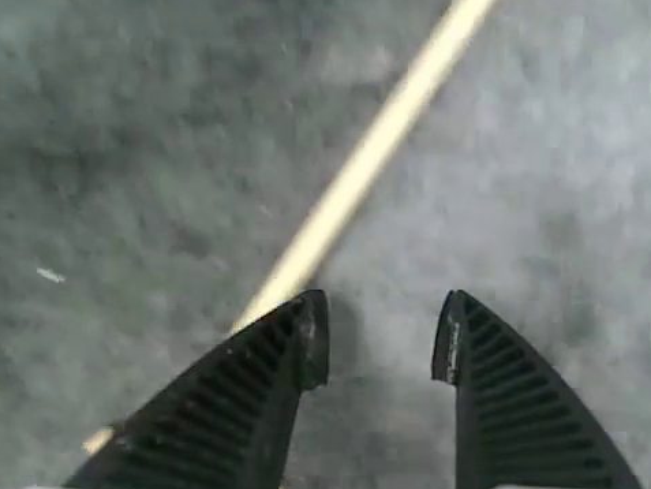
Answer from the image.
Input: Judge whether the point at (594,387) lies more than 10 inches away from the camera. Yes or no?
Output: No
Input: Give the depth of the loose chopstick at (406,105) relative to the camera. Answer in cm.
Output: 12.4 centimeters
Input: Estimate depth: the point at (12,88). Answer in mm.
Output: 120 millimeters
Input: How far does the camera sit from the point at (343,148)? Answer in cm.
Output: 12.7 centimeters
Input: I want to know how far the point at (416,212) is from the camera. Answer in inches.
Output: 5.1 inches
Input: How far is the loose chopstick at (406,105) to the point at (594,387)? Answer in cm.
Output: 7.8 centimeters
